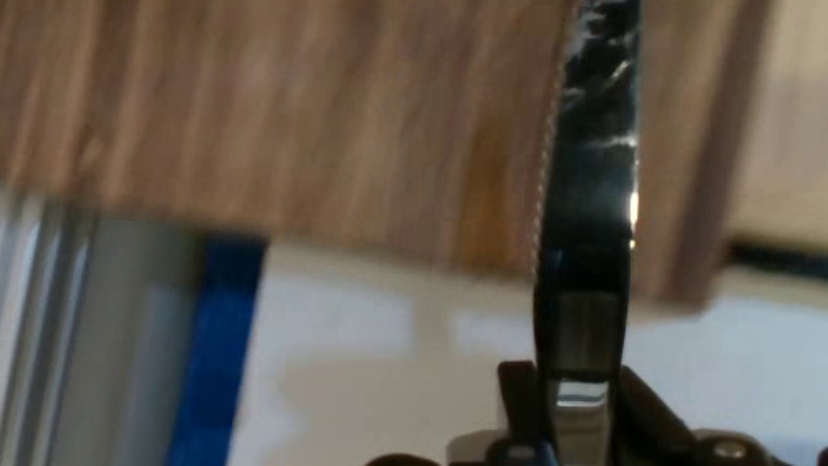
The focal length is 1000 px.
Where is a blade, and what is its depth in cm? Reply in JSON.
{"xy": [593, 196], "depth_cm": 14.8}
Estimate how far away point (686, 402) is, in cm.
42.1
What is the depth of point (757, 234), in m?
0.316
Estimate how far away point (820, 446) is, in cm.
40.7
